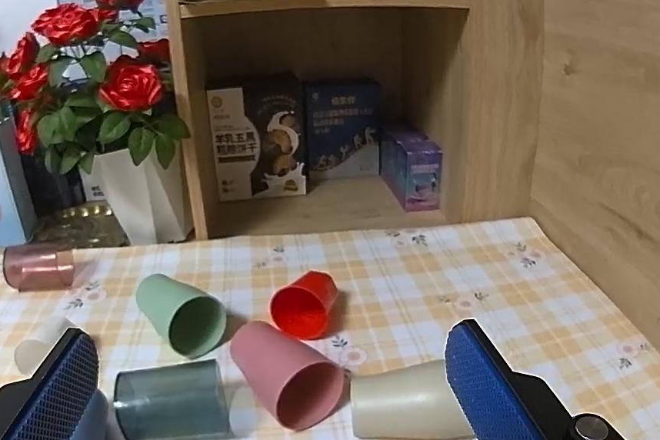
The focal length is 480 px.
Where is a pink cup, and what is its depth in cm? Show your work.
Position in the image: (298, 401)
Edge pixels: (261, 404), (304, 343)
Size in the image = sqrt((304 - 261)^2 + (404 - 343)^2) = 75 px
Actual size ≈ 6.3 cm
Distance = focal length * actual size / size in the image = 480 * 6.3 / 75 = 40.3 cm
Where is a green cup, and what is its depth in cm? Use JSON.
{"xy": [170, 307], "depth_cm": 46.7}
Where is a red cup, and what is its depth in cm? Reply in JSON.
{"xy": [303, 303], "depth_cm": 52.4}
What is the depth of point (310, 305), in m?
0.53
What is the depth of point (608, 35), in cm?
44.8
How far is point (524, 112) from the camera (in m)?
0.65
